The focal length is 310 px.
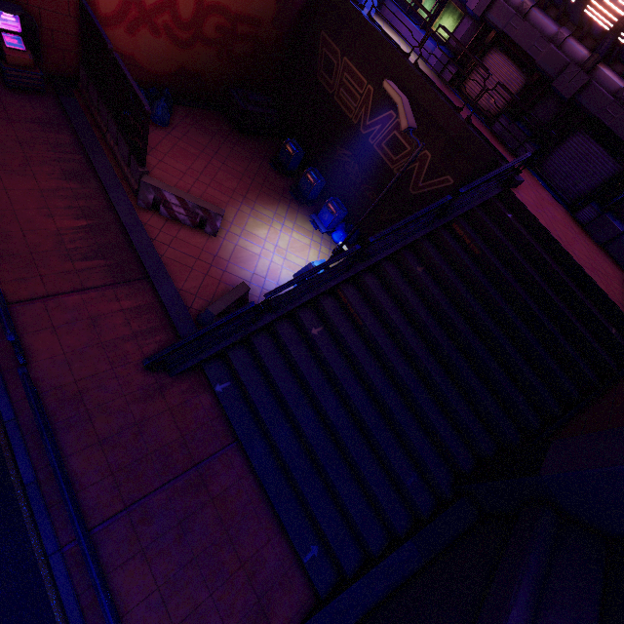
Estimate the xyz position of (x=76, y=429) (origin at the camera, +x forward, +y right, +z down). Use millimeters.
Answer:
(6262, -4726, 2358)

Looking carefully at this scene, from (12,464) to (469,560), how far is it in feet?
29.0

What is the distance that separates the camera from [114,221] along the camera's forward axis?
9.07 metres

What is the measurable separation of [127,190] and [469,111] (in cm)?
1414

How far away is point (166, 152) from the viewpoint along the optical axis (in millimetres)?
11523

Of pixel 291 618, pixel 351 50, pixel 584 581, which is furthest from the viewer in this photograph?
pixel 351 50

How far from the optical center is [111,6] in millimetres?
10094

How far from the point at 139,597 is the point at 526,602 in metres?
6.27

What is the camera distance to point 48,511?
5.51 metres

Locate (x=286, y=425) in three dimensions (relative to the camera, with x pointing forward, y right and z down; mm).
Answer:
(7836, -649, 2853)

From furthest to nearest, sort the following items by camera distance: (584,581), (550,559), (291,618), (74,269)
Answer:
(74,269) > (291,618) > (550,559) > (584,581)

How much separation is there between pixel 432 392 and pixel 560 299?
15.6 feet

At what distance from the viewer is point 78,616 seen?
5.07 m

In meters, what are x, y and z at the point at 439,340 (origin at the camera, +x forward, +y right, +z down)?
(8.34, 3.40, 0.77)

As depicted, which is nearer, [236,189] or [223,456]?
[223,456]

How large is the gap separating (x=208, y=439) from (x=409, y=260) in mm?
7081

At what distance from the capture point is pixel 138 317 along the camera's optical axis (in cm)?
799

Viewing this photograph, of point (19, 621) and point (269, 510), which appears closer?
point (19, 621)

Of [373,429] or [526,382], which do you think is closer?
[373,429]

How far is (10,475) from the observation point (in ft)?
18.5

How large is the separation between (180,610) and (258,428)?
347 cm

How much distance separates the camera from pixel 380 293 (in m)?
8.79

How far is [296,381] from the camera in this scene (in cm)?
820
